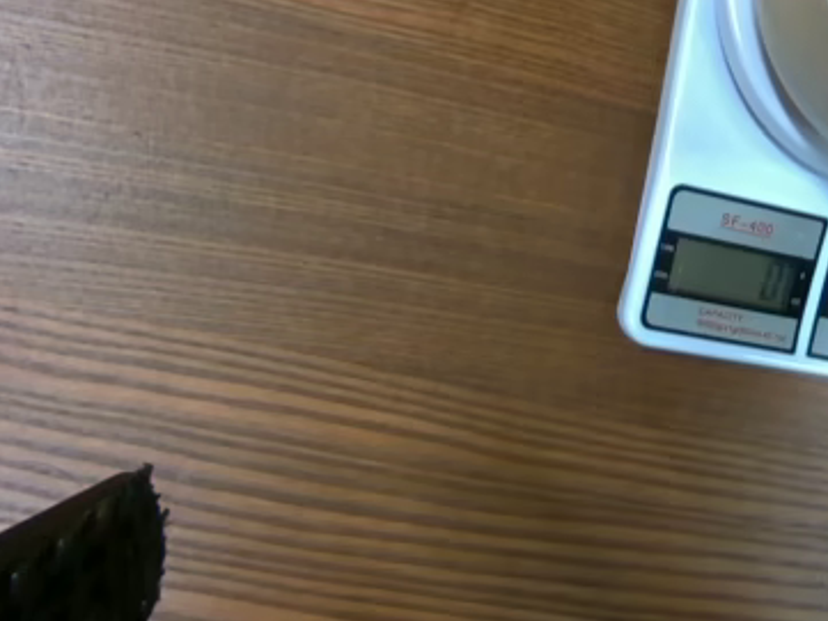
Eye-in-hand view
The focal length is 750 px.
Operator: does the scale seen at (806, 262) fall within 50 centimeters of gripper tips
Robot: yes
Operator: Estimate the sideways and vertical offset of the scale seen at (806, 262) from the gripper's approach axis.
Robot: 11.0 centimeters right, then 5.8 centimeters down
